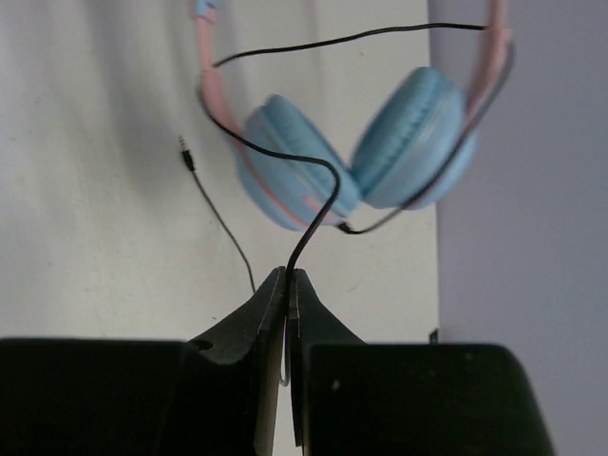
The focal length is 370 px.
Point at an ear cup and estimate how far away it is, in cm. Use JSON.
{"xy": [410, 138], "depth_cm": 20.7}
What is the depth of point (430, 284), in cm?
65.7
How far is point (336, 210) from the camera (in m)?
0.227
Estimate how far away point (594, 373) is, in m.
0.536
